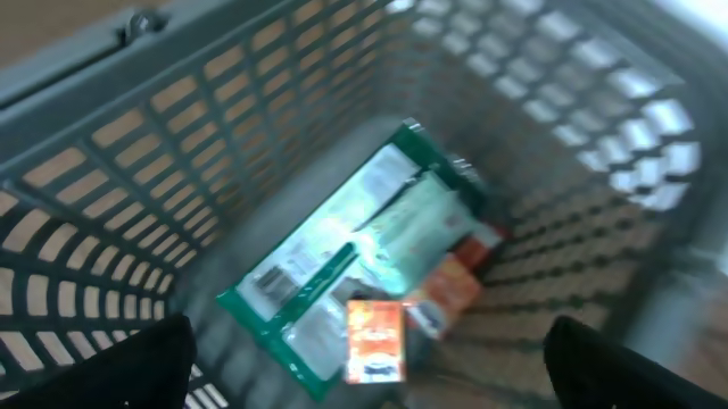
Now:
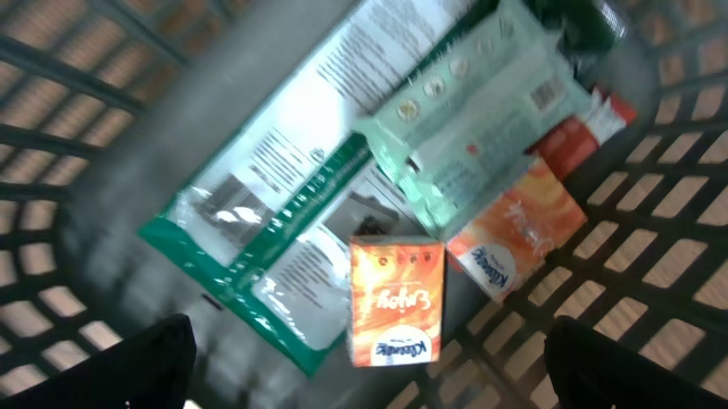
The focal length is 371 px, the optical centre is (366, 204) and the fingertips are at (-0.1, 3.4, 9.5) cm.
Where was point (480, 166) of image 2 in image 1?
[420, 258]
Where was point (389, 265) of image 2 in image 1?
[370, 312]
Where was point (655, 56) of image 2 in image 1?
[508, 204]
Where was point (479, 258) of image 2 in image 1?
[421, 309]
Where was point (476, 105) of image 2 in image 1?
[414, 225]
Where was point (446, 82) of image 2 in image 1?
[398, 213]
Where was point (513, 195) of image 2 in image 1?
[439, 273]
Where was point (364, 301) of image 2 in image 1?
[356, 335]
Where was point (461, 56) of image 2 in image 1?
[405, 201]
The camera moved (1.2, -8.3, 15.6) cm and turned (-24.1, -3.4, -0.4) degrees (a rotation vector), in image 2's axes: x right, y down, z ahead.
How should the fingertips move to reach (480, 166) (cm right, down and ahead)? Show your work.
Same point in image 1: (420, 258)
Lens distortion: small
Without the rotation = (420, 258) rotated by (24.1, 3.4, 0.4) degrees = (445, 99)
Disparity in y = 99 - 166 = -67 px
Pixels from centre = 99 - 204 = -105 px
Depth = (focal length * move down - pixels from centre * move ahead) / disparity = (371 * (-8.3) - (-105) * 15.6) / (-67) = (-3079.3 - (-1638)) / (-67) = -1441.3 / (-67) = 21.5 cm
Right of the camera = (x - centre x) * depth / focal length = (480 - 366) * 21.5 / 371 = 6.6 cm
Down from the camera = (y - centre y) * depth / focal length = (166 - 204) * 21.5 / 371 = -2.2 cm
Offset = (right, down, depth) - fingertips = (6.6, -2.2, 21.5) - (-0.1, 3.4, 9.5) = (6.7, -5.6, 12.0) cm
Would closing now pinch that exact spot? no
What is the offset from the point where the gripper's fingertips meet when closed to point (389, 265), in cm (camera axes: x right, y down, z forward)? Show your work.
Same point in image 1: (370, 312)
Lens distortion: small
Without the rotation = (370, 312) rotated by (24.1, 3.4, 0.4) degrees = (392, 153)
Disparity in y = 153 - 265 = -112 px
Pixels from centre = 153 - 204 = -51 px
Depth = (focal length * move down - pixels from centre * move ahead) / disparity = (371 * (-8.3) - (-51) * 15.6) / (-112) = (-3079.3 - (-795.6)) / (-112) = -2283.7 / (-112) = 20.4 cm
Right of the camera = (x - centre x) * depth / focal length = (389 - 366) * 20.4 / 371 = 1.3 cm
Down from the camera = (y - centre y) * depth / focal length = (265 - 204) * 20.4 / 371 = 3.4 cm
Offset = (right, down, depth) - fingertips = (1.3, 3.4, 20.4) - (-0.1, 3.4, 9.5) = (1.4, 0.0, 10.9) cm
Would closing now pinch that exact spot? no
